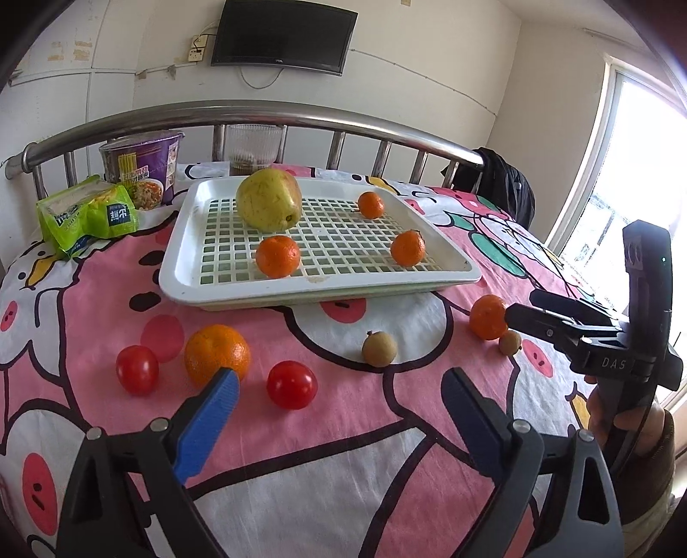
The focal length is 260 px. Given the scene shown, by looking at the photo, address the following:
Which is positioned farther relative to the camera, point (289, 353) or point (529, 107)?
point (529, 107)

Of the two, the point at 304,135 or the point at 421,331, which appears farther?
the point at 304,135

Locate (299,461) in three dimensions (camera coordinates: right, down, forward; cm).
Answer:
(-2.2, 9.2, 12.5)

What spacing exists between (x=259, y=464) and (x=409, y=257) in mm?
228

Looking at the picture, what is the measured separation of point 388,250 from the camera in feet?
0.99

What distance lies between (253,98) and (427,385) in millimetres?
1621

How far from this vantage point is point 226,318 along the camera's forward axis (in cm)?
18.9

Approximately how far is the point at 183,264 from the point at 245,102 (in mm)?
467

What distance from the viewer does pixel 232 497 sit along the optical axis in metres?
0.10

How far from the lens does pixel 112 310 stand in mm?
159

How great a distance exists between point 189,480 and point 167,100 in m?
1.73

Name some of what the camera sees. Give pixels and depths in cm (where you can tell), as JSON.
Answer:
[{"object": "orange", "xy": [216, 355], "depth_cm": 13.2}, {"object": "steel bed rail", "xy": [257, 114], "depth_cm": 44.9}, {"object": "big yellow-green pear", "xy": [268, 205], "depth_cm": 23.9}, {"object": "purple noodle cup", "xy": [142, 168], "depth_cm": 23.5}, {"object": "white tray", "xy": [180, 275], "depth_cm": 17.1}, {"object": "clear glass", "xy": [254, 148]}]

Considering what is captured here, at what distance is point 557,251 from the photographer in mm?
1453

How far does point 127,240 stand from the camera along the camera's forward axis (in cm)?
21.7

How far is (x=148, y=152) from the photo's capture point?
228 millimetres

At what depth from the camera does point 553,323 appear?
0.419ft

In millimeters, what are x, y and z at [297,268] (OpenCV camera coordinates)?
(-37, -25, 237)

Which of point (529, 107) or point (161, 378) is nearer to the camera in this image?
point (161, 378)
